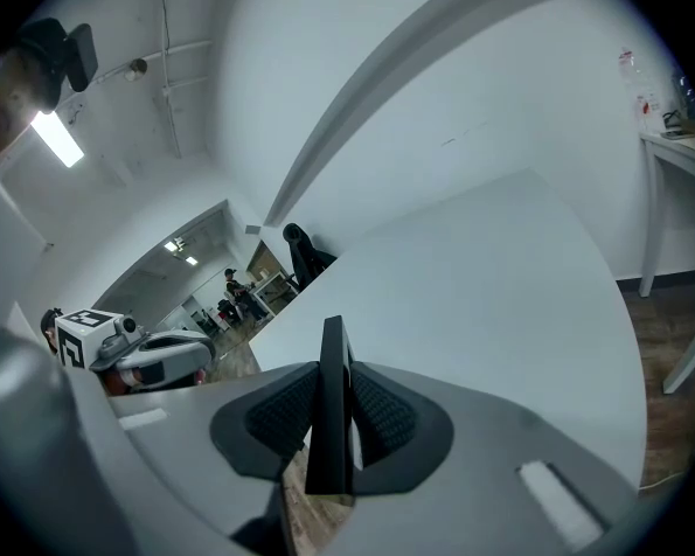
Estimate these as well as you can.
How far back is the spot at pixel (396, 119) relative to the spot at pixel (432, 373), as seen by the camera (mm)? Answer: 498
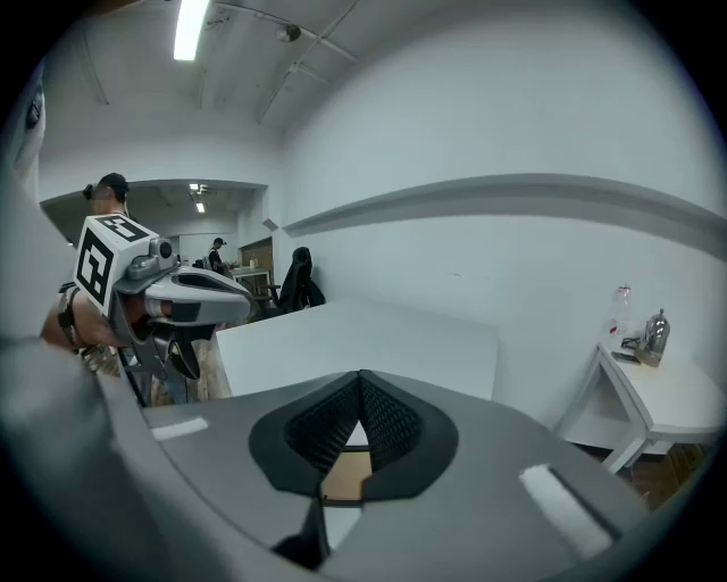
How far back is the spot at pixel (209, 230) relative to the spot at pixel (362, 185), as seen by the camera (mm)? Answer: 3655
